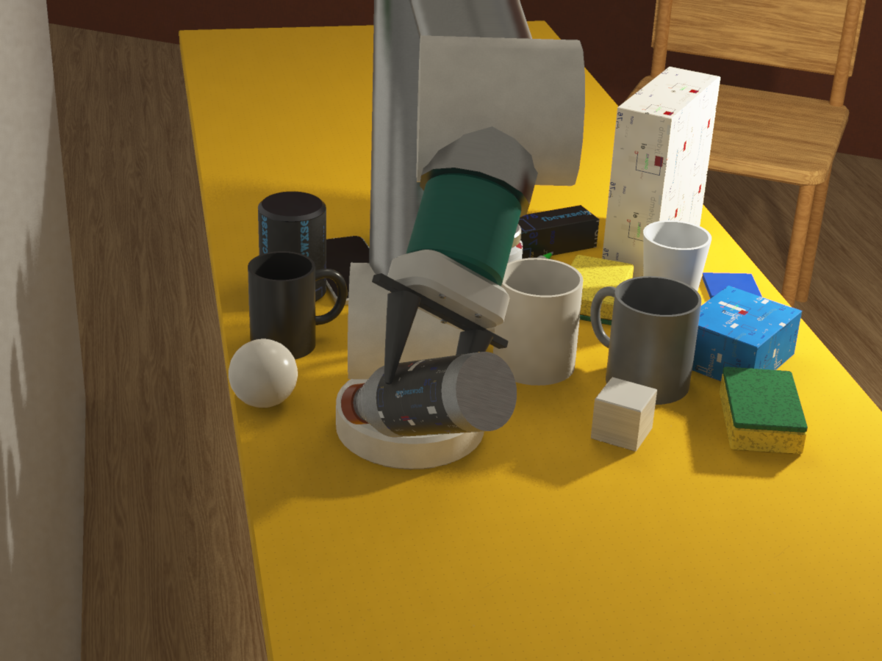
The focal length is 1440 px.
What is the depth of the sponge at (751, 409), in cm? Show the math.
Physical size: about 7.6 cm
Edges: (723, 408), (803, 413)
Apparent size = sqrt((803 - 723)^2 + (413 - 408)^2) = 80 px
Distance from the camera = focal length * physical size / apparent size = 1440 * 7.6 / 80 = 136.8 cm
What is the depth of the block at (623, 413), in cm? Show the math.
Physical size: about 6.3 cm
Edges: (614, 445), (632, 382)
Apparent size = sqrt((632 - 614)^2 + (445 - 382)^2) = 66 px
Distance from the camera = focal length * physical size / apparent size = 1440 * 6.3 / 66 = 137.5 cm
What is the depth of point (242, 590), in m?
2.28
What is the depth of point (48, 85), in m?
2.29
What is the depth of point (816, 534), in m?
1.26
